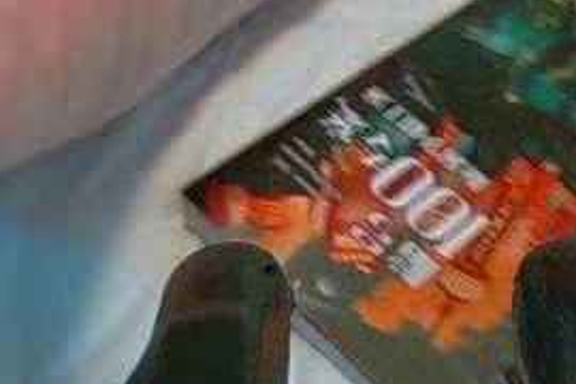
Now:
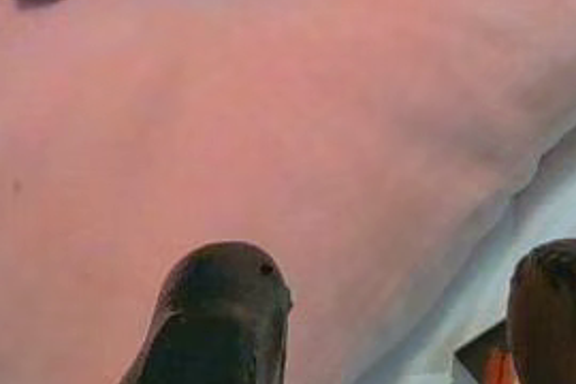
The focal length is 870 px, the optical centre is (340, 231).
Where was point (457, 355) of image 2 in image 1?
[186, 193]
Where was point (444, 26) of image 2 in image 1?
out of view
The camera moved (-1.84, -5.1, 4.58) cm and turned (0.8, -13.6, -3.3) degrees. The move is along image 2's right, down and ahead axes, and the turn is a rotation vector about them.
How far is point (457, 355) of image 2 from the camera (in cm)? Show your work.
Same point in image 1: (186, 193)
Lens distortion: small
Without the rotation = (186, 193) rotated by (-0.8, 13.6, 3.3) degrees = (396, 203)
Parallax in y = 203 - 355 = -152 px
Pixels from centre = 203 - 231 = -28 px
Depth = (focal length × move down - pixels from centre × move ahead) / parallax = (870 × (-5.1) - (-28) × 4.58) / (-152) = (-4437 - (-128.24)) / (-152) = -4308.76 / (-152) = 28.3 cm
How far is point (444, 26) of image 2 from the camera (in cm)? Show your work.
Same point in image 1: out of view, so can't triangulate
Estimated depth ≈ 25.7 cm
